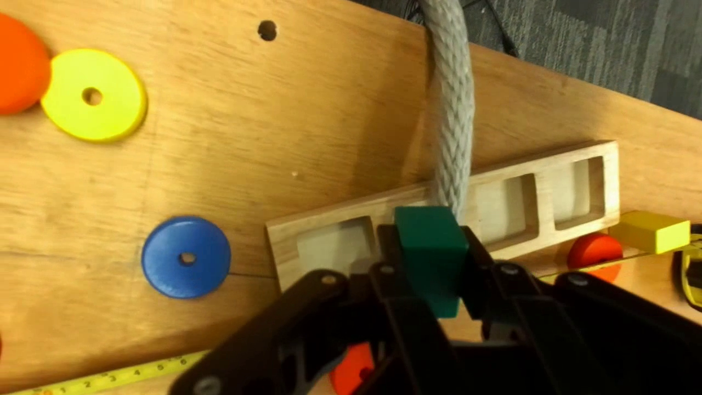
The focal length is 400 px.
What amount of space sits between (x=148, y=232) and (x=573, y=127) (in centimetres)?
24.0

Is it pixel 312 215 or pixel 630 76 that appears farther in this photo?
pixel 630 76

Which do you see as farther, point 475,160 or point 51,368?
point 475,160

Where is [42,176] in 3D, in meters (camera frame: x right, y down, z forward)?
(-0.127, -0.010, 0.165)

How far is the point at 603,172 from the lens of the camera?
0.240 m

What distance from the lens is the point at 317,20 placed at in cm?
18.8

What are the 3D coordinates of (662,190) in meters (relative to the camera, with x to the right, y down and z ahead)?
(0.208, -0.006, 0.271)

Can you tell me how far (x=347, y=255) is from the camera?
0.205m

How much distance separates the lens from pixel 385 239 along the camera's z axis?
0.501 ft

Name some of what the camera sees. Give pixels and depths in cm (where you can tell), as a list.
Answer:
- blue disc [186, 257]: 18.3 cm
- pallet [282, 238]: 18.6 cm
- grey rope [453, 110]

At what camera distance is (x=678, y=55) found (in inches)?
49.14

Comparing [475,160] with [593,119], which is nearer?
[475,160]

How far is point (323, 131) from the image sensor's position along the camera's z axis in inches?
7.76

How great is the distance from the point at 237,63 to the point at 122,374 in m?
0.148

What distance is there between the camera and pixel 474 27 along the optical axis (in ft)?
3.358

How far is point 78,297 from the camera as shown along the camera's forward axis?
176 mm

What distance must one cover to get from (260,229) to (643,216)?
23.6cm

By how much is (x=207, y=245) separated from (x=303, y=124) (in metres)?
0.072
